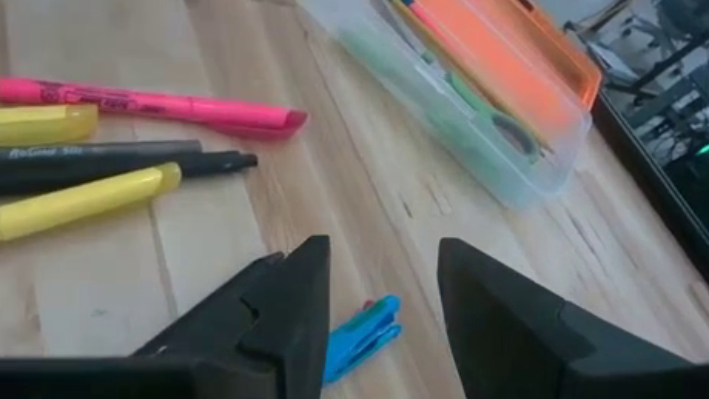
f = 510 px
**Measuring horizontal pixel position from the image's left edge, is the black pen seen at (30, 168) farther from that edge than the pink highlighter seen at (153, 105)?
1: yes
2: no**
2

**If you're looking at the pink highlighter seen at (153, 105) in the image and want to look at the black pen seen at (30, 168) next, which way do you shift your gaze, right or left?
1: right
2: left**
2

